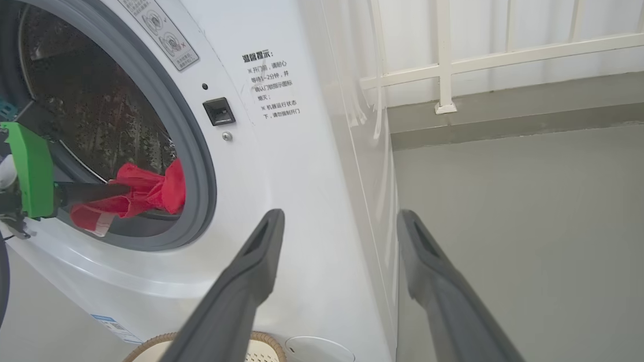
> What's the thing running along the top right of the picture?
a white railing
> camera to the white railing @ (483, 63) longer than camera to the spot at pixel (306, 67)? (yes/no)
yes
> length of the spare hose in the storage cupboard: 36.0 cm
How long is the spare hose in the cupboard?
The spare hose is 36.0 cm long.
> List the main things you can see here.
washing machine, red cloth, white railing, basket, gripper fingers, green part, grey floor
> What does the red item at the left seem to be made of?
It looks like soft fabric.
